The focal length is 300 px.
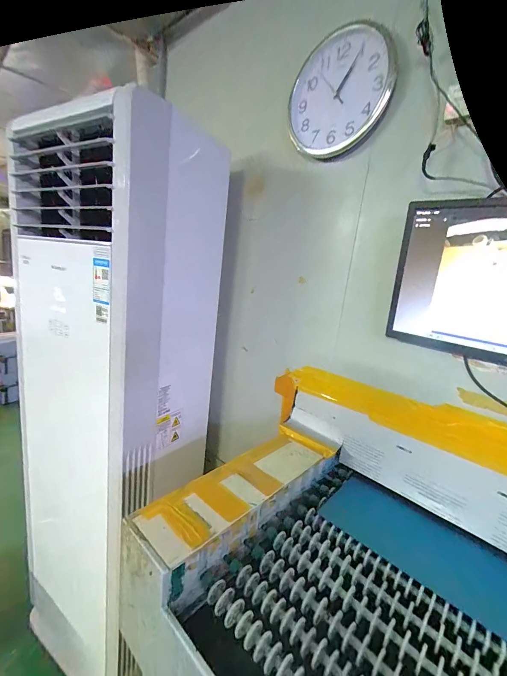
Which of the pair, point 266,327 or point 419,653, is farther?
point 266,327

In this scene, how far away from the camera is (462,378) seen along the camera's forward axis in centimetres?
69.4

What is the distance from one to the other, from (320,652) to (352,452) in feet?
1.584

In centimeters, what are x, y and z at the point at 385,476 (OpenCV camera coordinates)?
(36.0, 37.8, 82.9)

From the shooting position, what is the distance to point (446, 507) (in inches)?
28.86

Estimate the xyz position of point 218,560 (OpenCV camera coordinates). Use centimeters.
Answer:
(-6.8, 43.6, 59.6)

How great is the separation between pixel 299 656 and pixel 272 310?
862 mm

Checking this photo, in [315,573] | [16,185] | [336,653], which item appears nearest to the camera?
[336,653]

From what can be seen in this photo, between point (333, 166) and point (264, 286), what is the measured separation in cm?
43.7

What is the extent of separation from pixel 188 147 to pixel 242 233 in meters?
0.302

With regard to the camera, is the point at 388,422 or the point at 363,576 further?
the point at 388,422

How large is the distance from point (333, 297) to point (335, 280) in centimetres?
4.8

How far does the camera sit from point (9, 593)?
137.1cm

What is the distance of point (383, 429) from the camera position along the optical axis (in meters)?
0.824

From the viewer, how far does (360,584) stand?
1.893 ft

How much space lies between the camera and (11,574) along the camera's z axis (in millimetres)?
1531

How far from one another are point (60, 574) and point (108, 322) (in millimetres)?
1355

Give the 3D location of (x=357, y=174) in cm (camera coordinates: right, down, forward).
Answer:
(28.3, -44.7, 83.2)

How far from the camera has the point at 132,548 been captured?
547 mm

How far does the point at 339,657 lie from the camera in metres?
0.459

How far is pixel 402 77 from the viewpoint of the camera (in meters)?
0.687

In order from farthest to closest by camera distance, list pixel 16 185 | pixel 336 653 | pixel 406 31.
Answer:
pixel 16 185 > pixel 406 31 > pixel 336 653

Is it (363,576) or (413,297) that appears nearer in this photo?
(363,576)
